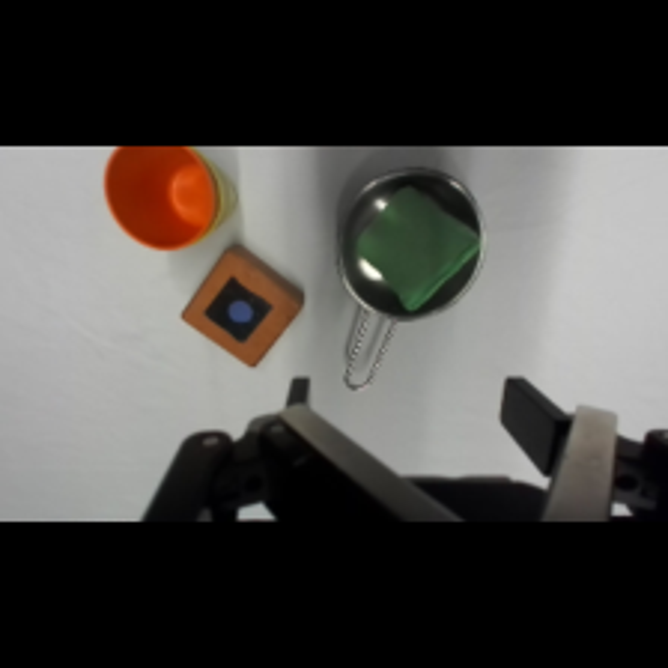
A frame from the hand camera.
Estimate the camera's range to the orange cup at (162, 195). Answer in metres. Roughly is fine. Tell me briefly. That's 0.33 m.
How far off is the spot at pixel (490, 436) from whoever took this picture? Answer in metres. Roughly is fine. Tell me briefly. The depth is 0.45 m.
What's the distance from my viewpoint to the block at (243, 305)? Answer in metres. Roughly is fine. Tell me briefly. 0.36 m or so.
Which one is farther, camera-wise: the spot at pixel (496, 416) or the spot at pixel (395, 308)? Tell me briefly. The spot at pixel (496, 416), it's more distant.
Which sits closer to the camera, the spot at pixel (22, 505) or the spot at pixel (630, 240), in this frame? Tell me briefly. The spot at pixel (630, 240) is closer to the camera.
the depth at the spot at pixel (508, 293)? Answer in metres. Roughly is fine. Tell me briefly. 0.39 m.
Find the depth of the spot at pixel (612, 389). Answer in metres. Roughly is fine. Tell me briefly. I'd estimate 0.43 m.
